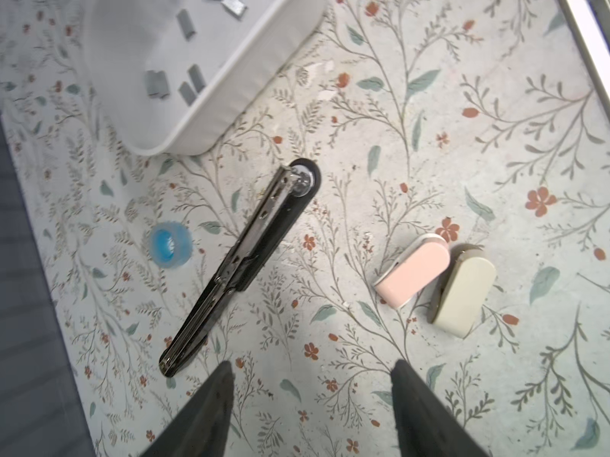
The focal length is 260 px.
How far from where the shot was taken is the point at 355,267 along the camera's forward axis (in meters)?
0.24

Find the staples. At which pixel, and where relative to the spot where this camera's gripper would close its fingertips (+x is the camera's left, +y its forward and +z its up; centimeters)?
(157,83), offset (17.6, 21.4, 21.1)

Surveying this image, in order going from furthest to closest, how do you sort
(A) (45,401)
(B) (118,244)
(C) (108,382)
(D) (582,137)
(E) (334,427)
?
1. (A) (45,401)
2. (C) (108,382)
3. (B) (118,244)
4. (E) (334,427)
5. (D) (582,137)

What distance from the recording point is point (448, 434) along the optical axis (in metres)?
0.06

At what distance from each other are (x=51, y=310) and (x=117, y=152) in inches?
12.93

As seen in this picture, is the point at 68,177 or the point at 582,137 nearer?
the point at 582,137

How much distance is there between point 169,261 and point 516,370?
348 mm

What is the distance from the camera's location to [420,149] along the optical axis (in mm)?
212

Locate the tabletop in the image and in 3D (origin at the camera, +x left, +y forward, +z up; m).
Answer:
[460,158], at (-0.124, 0.202, 0.052)

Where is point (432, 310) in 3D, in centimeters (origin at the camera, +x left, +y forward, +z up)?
(-11.0, 21.7, -6.6)

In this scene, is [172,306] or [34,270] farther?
[34,270]

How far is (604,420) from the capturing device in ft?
0.58

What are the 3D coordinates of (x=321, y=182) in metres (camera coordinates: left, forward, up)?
(-0.016, 0.246, 0.041)

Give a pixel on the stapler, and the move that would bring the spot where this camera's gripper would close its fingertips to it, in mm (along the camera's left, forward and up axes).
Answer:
[246, 261], offset (59, 162, 20)

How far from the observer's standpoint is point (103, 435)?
0.41m

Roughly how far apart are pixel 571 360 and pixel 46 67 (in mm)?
706

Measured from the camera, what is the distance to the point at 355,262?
24.0 cm

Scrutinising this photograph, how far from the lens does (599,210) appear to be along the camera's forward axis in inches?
6.77

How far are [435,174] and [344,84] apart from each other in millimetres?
111

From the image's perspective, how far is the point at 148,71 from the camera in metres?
0.31

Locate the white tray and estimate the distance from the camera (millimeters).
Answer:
(222, 91), 223 millimeters
